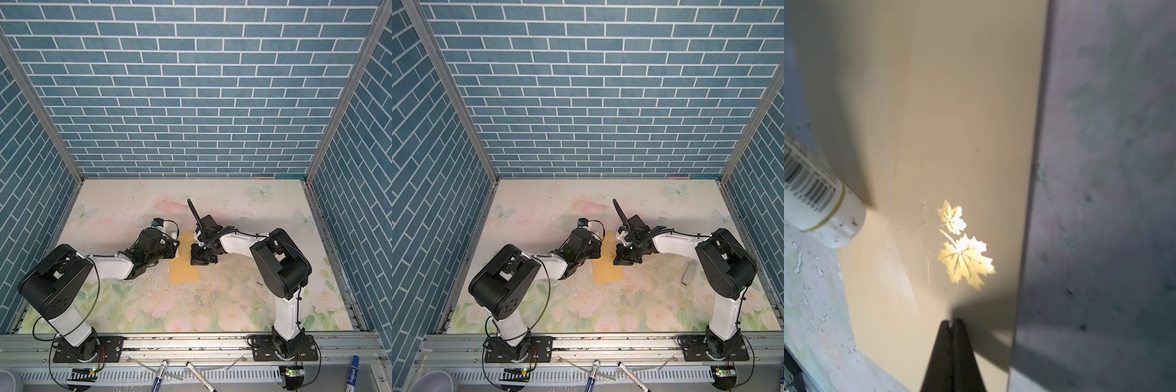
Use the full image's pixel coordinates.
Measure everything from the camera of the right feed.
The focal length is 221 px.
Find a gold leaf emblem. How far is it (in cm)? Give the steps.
Pixel: (964, 247)
Opposite edges: (940, 252), (994, 269)
Size in the image = sqrt((994 - 940)^2 + (269 - 252)^2) = 57 px
Real size: about 2.2 cm
Distance = focal length * real size / size in the image = 221 * 2.2 / 57 = 8.5 cm
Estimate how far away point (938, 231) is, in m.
0.085
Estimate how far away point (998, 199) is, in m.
0.068
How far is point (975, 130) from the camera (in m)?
0.065
